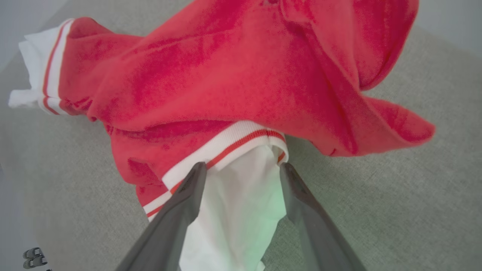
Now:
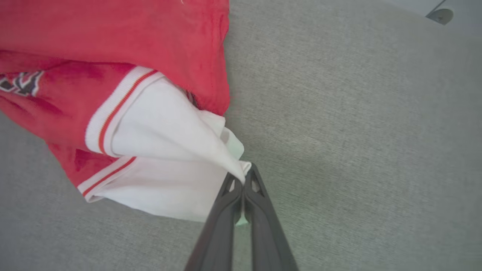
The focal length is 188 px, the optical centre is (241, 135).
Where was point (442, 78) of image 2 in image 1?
out of view
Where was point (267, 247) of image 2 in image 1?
on the gripper
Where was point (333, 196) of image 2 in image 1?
out of view
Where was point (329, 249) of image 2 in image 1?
out of view
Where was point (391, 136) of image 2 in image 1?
out of view
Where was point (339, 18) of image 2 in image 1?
out of view
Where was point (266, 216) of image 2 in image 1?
on the gripper
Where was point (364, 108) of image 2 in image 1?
out of view
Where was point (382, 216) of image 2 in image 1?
out of view
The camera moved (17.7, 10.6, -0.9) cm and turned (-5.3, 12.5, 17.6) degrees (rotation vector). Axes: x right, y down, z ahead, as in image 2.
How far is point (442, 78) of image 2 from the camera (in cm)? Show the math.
In image 1: out of view, so can't triangulate
Depth by eye ≈ 19.7 cm
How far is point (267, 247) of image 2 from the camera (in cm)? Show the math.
In image 1: it moves with the camera, so can't triangulate
Depth by eye ≈ 5.6 cm
